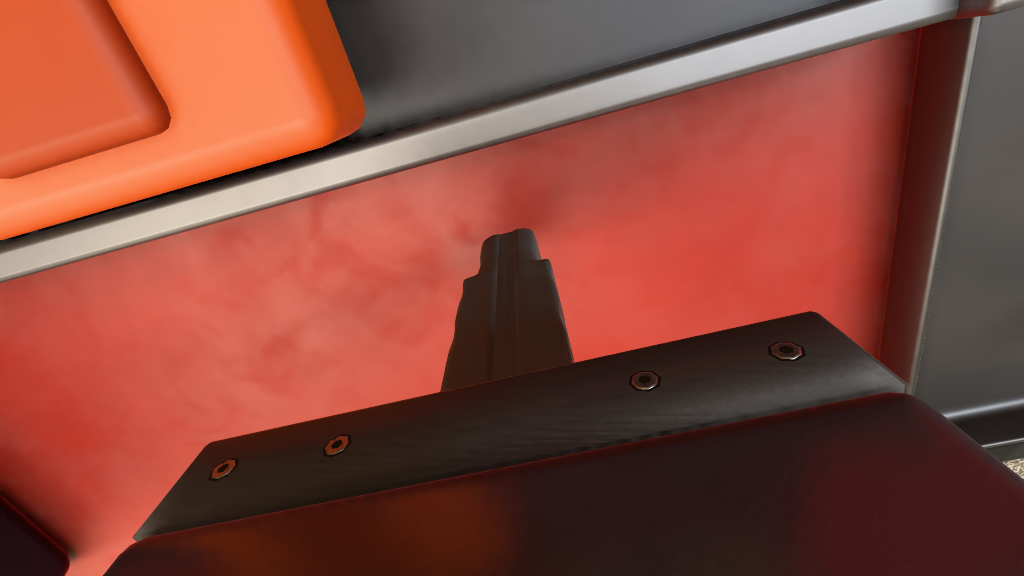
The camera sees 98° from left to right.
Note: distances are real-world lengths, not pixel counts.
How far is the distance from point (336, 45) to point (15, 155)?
7.7cm

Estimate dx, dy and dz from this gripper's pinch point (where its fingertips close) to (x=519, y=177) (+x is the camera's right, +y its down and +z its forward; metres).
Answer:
(0.002, -0.037, 0.013)

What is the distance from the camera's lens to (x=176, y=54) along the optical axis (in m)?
0.10

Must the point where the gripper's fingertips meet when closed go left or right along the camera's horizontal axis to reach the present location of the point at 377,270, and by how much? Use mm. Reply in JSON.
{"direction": "left", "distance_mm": 67}

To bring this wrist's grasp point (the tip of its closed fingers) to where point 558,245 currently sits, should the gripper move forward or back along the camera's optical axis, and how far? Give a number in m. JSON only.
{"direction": "forward", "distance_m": 0.028}

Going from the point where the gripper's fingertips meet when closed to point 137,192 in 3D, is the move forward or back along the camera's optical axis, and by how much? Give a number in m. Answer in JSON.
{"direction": "back", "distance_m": 0.071}

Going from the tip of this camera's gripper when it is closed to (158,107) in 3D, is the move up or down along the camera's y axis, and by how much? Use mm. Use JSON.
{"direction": "up", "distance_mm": 28}

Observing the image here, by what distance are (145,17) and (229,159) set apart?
0.03 metres

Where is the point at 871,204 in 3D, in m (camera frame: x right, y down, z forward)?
(0.166, -0.039, 0.206)

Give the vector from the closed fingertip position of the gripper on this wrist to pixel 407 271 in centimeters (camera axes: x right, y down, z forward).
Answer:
(-5.2, 0.4, 3.3)

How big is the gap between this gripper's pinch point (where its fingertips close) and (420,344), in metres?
0.08

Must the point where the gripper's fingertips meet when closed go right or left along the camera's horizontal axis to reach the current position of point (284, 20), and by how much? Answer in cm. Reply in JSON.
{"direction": "left", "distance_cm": 5.1}

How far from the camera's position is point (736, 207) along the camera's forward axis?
20.6 centimetres

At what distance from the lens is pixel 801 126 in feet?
0.62

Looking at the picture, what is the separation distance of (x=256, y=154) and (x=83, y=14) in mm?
38

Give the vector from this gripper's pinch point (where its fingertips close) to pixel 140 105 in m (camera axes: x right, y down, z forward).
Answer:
(-0.083, -0.028, -0.087)

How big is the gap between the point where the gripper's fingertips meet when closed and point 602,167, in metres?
0.06

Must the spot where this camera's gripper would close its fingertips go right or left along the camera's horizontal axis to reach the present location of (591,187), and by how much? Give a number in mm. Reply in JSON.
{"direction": "right", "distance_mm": 35}

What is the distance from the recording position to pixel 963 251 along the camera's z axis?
0.697ft

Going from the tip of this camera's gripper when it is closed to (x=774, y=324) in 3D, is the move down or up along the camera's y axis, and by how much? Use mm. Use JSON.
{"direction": "down", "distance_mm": 18}
